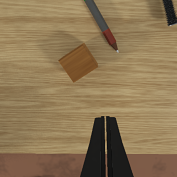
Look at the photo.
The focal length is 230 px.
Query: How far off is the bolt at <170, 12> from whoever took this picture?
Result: 22.4 centimeters
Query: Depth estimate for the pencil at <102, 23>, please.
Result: 23.8 centimeters
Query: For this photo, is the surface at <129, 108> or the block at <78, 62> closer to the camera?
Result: the block at <78, 62>
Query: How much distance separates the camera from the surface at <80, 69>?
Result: 23.2 centimeters
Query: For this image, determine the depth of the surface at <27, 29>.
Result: 25.0 centimeters
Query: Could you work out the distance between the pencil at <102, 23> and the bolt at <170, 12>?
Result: 6.8 centimeters
